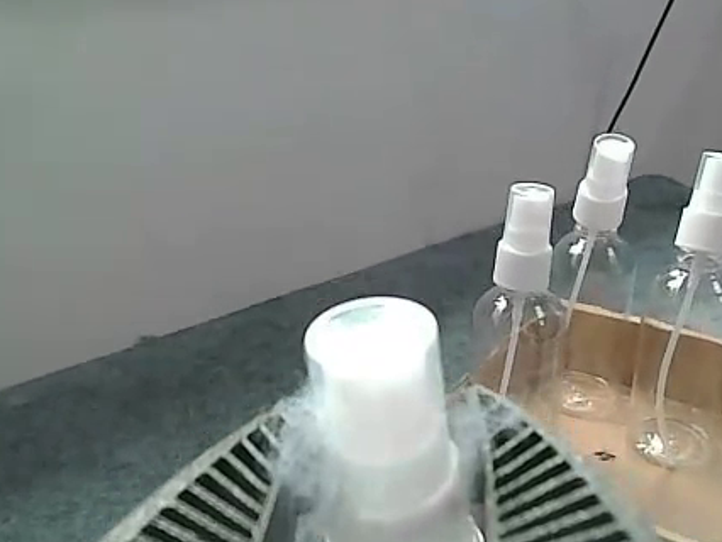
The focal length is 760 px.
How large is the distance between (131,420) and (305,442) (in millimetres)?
328

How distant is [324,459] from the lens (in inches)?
4.21

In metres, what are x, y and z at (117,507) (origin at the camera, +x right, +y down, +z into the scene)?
(-0.113, 0.110, 0.352)

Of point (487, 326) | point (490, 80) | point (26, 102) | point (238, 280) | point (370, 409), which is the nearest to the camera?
point (370, 409)

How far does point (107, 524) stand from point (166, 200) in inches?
7.87

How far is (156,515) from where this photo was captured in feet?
0.326

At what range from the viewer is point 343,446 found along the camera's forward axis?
10.5 centimetres

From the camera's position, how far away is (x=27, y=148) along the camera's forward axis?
0.411 meters

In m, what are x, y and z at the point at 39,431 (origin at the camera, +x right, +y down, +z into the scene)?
(-0.171, 0.085, 0.406)

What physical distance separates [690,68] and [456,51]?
28.7cm

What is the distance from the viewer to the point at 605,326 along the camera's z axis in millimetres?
399

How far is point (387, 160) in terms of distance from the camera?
553mm

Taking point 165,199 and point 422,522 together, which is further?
point 165,199

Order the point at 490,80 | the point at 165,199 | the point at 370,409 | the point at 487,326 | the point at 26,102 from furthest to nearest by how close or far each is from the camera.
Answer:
the point at 490,80 > the point at 165,199 > the point at 26,102 > the point at 487,326 > the point at 370,409

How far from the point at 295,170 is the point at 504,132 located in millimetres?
191

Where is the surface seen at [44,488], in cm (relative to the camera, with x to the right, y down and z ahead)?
(-15.2, 10.5, 36.5)

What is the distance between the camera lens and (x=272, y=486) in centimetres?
10.7

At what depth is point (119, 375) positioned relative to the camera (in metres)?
0.452

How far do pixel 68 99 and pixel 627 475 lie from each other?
34.3 centimetres

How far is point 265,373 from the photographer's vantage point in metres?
0.447

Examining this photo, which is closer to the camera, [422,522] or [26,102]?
[422,522]

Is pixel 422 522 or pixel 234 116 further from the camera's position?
pixel 234 116

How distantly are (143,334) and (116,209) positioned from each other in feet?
0.279
